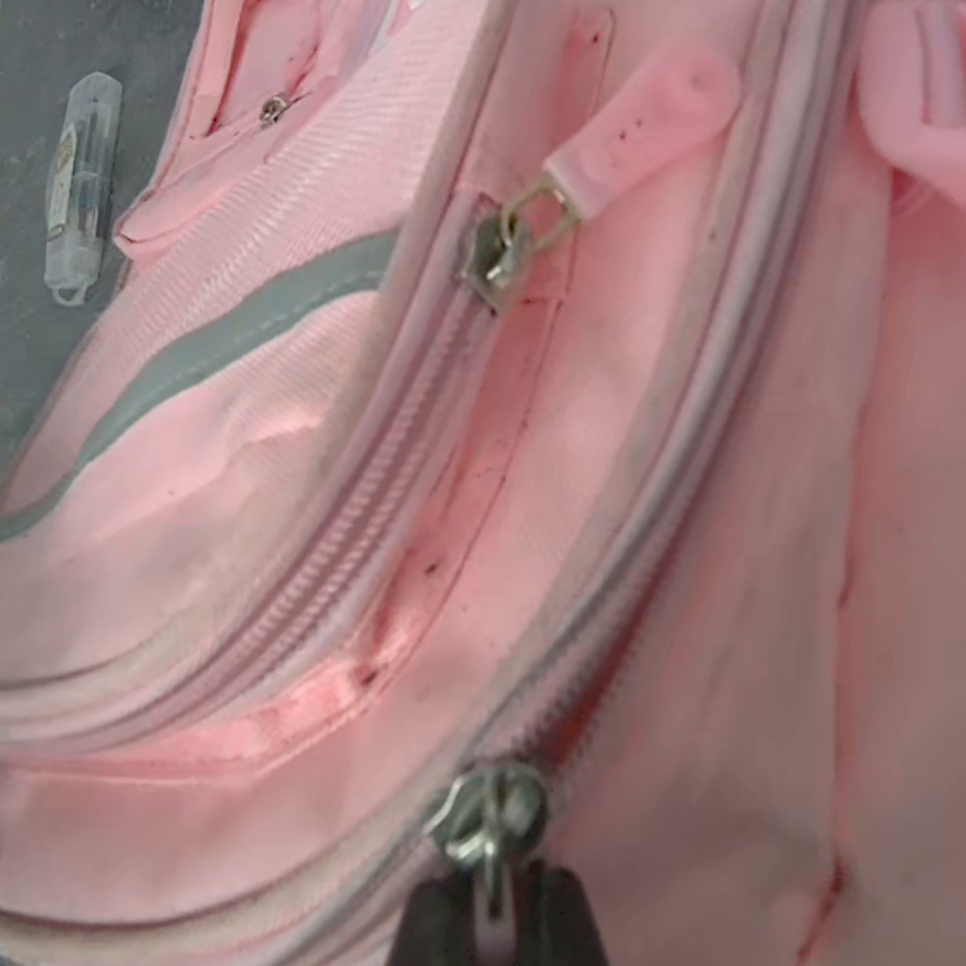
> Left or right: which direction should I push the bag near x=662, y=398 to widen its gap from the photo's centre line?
right
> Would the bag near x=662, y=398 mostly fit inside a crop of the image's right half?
yes
